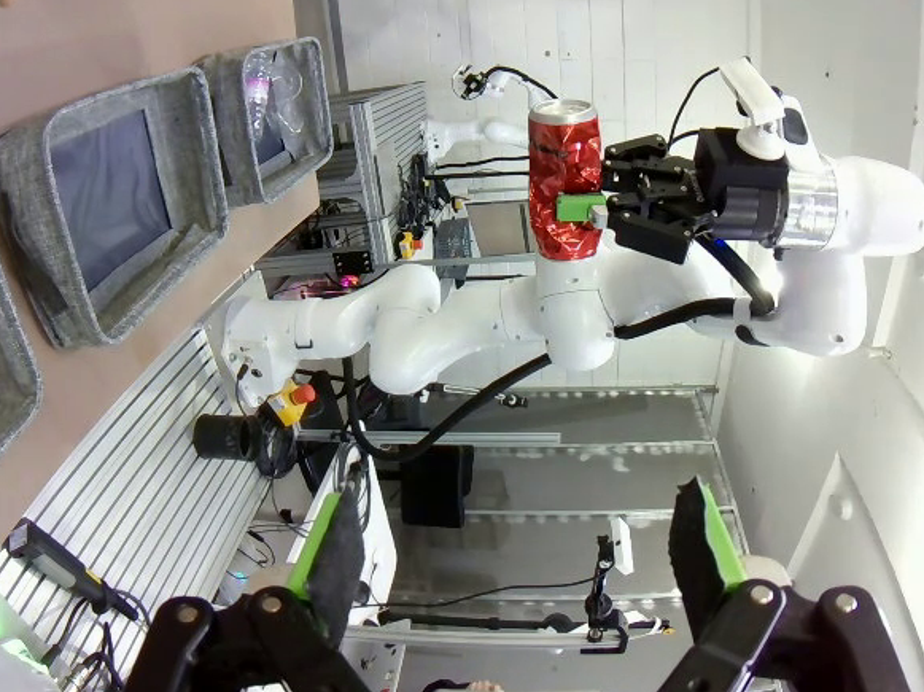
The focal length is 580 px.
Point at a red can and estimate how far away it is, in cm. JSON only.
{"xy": [565, 143], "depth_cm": 40.5}
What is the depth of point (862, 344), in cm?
196.2
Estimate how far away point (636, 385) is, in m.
4.159
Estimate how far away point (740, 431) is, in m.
3.495
